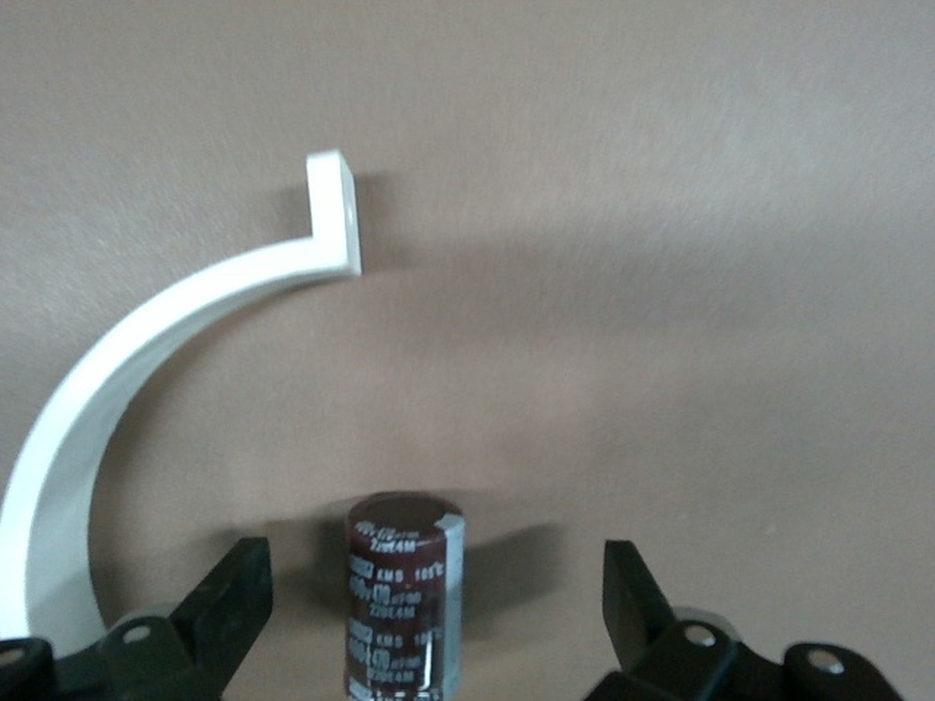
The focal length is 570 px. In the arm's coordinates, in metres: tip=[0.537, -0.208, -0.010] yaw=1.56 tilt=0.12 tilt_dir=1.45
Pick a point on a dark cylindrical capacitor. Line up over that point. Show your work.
Dark cylindrical capacitor: pixel (403, 533)
Where the gripper would land: (436, 570)
Error right in the image ≈ -0.008 m
Error up in the image ≈ 0.025 m
Image right, in the arm's axes = (cos(yaw), sin(yaw)) = (cos(1.56), sin(1.56)) = (0.011, 1.000)
Image up, in the arm's axes = (-sin(yaw), cos(yaw)) = (-1.000, 0.011)
Move = error right · image right + error up · image up = -0.008 · (0.011, 1.000) + 0.025 · (-1.000, 0.011) = (-0.025, -0.008) m
New position = tip + move = (0.537, -0.208) + (-0.025, -0.008) = (0.512, -0.216) m
Length of the move = √((-0.025)² + (-0.008)²) = 0.026 m
Already lined up (within 0.02 m)? 0.026 ≥ 0.02, so no
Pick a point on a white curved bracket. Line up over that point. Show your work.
White curved bracket: pixel (47, 592)
Where the gripper would land: (436, 570)
Error right in the image ≈ -0.092 m
Error up in the image ≈ 0.012 m (measured parallel to the ground, though from here the point appears below the landing spot)
Image right, in the arm's axes = (cos(yaw), sin(yaw)) = (cos(1.56), sin(1.56)) = (0.011, 1.000)
Image up, in the arm's axes = (-sin(yaw), cos(yaw)) = (-1.000, 0.011)
Move = error right · image right + error up · image up = -0.092 · (0.011, 1.000) + 0.012 · (-1.000, 0.011) = (-0.013, -0.092) m
New position = tip + move = (0.537, -0.208) + (-0.013, -0.092) = (0.524, -0.300) m
Length of the move = √((-0.013)² + (-0.092)²) = 0.093 m
Already lined up (within 0.02 m)? 0.093 ≥ 0.02, so no
